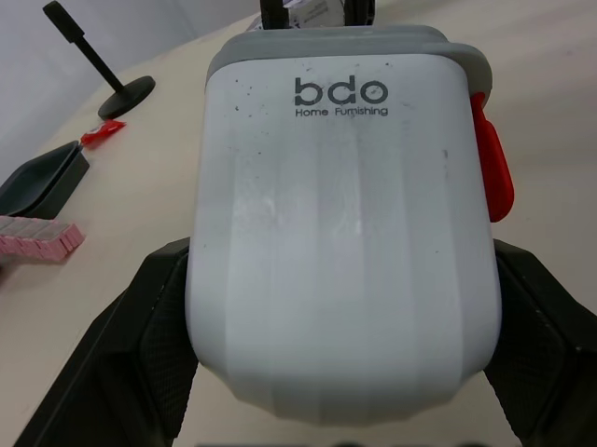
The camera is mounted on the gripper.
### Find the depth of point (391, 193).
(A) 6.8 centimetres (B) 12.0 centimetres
A

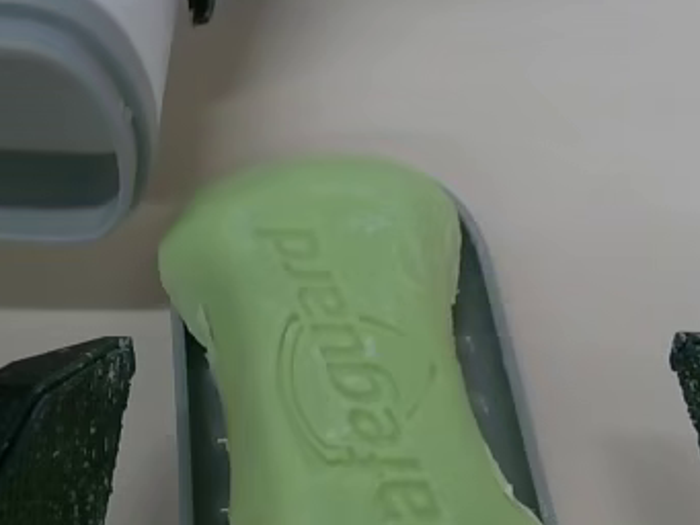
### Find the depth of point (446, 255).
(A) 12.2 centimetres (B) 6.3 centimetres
A

